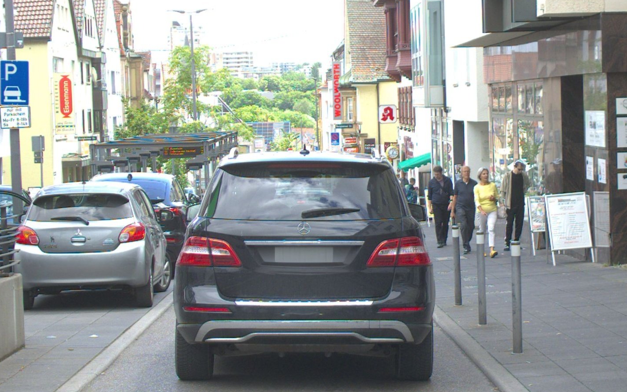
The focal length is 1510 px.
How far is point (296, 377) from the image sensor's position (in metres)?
11.6

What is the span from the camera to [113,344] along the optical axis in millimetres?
13710

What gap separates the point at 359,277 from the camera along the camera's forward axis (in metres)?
10.4

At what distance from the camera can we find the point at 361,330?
33.7 ft

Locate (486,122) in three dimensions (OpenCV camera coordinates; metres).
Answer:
(4.51, -1.92, 39.26)

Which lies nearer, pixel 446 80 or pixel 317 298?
pixel 317 298

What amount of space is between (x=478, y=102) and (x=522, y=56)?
9346 millimetres

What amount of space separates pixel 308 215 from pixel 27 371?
294 cm

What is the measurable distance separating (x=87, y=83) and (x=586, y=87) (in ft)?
166

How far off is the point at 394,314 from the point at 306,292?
0.72 meters

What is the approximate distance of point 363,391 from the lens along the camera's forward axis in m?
10.9

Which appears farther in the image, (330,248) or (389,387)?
(389,387)

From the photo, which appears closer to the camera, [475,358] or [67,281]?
[475,358]

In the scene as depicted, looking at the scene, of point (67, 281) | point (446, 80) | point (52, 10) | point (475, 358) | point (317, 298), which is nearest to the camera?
point (317, 298)

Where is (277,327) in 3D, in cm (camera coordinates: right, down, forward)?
(-25, 90, 1029)

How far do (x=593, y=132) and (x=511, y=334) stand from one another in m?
12.0

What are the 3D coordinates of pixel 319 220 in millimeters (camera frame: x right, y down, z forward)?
(38, 169, 10404)

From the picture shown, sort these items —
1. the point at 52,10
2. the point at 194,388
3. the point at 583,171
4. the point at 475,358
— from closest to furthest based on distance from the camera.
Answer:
the point at 194,388 < the point at 475,358 < the point at 583,171 < the point at 52,10

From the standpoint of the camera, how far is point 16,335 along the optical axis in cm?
1259

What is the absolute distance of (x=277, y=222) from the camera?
1053 cm

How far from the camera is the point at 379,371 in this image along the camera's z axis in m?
12.0

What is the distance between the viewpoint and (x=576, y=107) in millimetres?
25716

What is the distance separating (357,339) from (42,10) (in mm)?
65915
